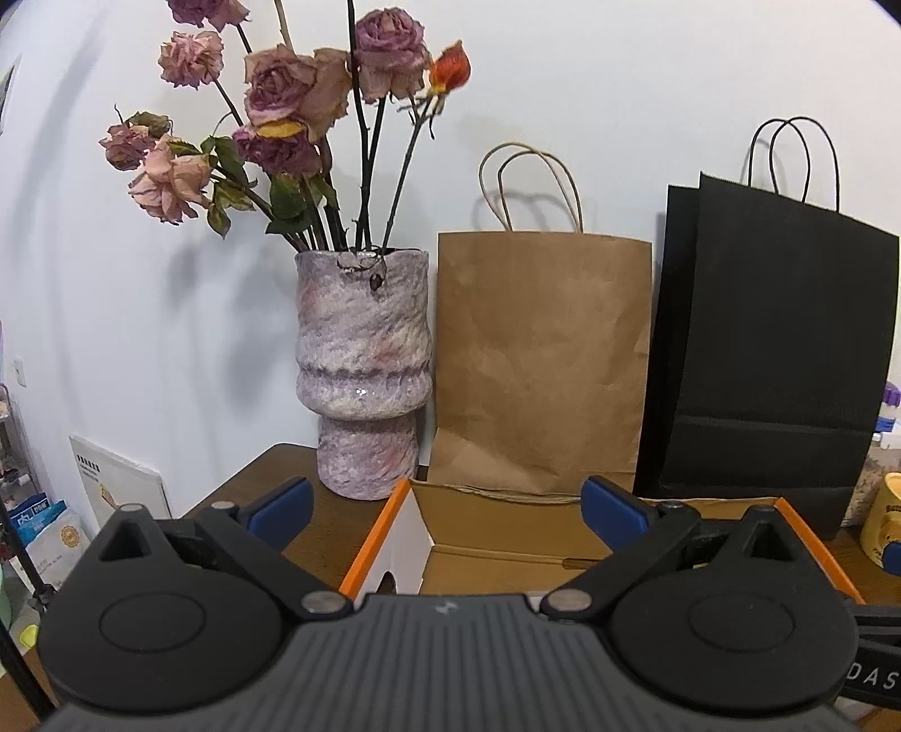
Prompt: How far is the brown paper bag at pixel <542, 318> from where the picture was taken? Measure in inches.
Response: The camera is 14.5 inches from the brown paper bag at pixel <542, 318>.

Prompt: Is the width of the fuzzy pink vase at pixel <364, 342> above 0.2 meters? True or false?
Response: False

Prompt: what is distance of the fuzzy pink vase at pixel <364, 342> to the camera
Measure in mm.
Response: Roughly 346 millimeters.

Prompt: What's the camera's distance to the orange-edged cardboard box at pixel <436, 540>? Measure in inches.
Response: It's 13.1 inches away.

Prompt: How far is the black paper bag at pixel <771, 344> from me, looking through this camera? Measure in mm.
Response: It's 276 millimeters away.

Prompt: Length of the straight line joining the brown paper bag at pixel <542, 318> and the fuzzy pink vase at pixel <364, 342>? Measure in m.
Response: approx 0.157 meters

